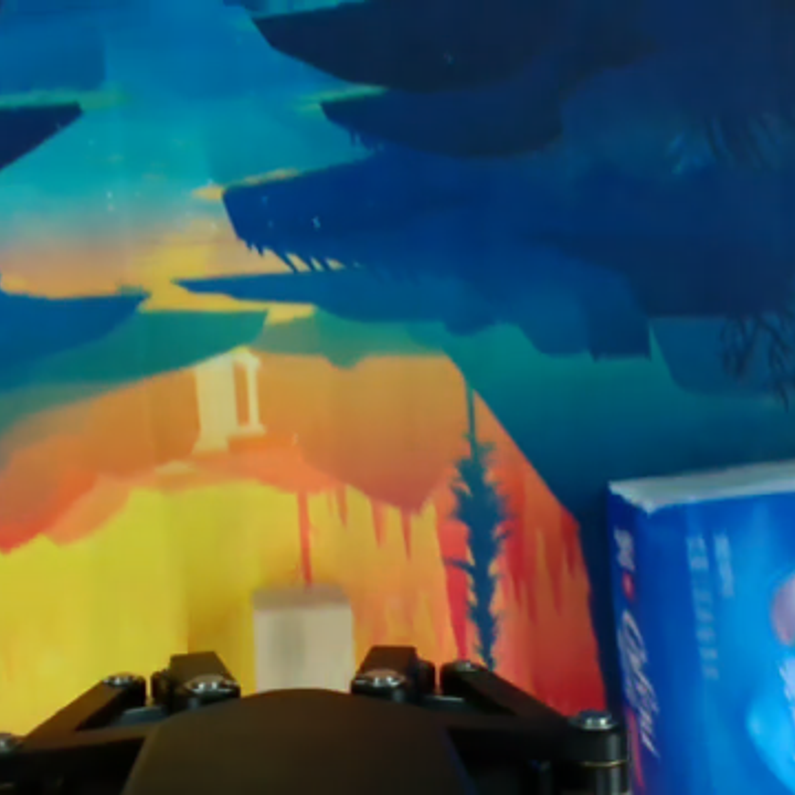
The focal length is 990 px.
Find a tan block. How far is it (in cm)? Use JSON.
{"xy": [305, 652], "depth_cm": 29.6}
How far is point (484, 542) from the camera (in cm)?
32.8
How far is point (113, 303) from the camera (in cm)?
31.2
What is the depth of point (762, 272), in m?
0.33
